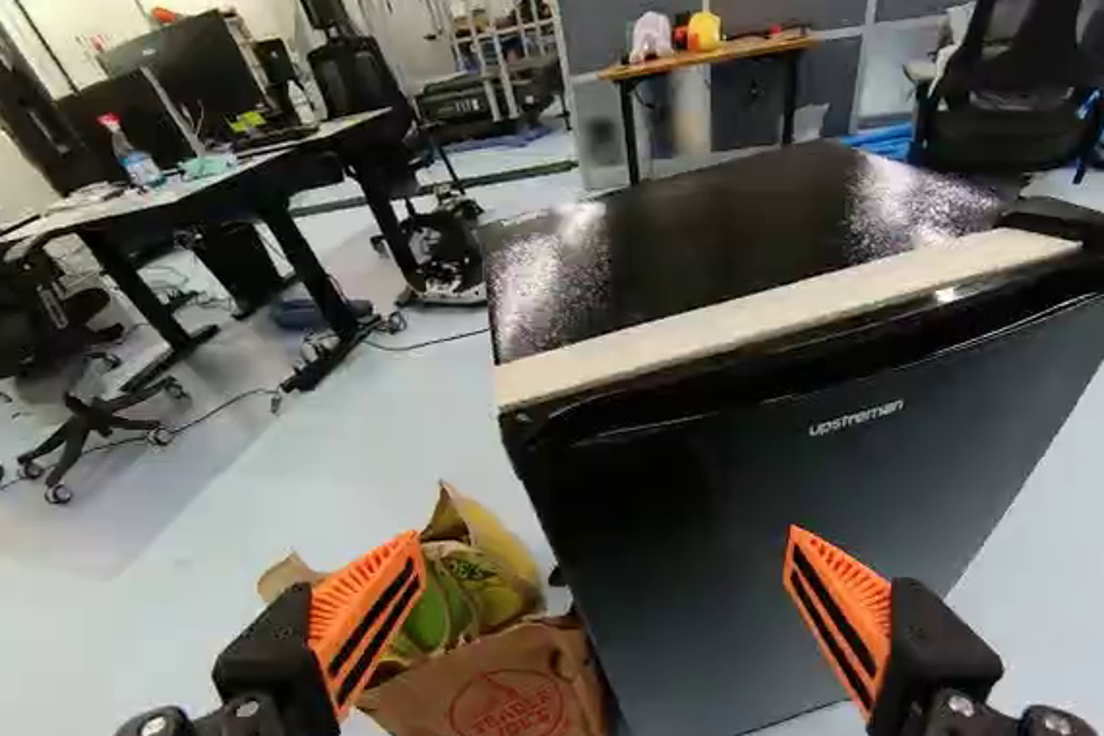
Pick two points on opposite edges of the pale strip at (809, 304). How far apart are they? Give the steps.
Actual size ≈ 41.4 cm
Opposite edges: (495, 388), (1060, 238)
Size in pixels = sqrt((1060 - 495)^2 + (388 - 238)^2) = 585 px
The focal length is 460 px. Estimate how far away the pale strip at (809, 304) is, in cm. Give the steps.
Depth = focal length * actual size / size in pixels = 460 * 41.4 / 585 = 32.6 cm
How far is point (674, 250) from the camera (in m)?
0.410
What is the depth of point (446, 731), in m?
0.722
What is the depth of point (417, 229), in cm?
268.2
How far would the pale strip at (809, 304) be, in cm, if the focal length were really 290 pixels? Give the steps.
Depth = focal length * actual size / size in pixels = 290 * 41.4 / 585 = 20.5 cm
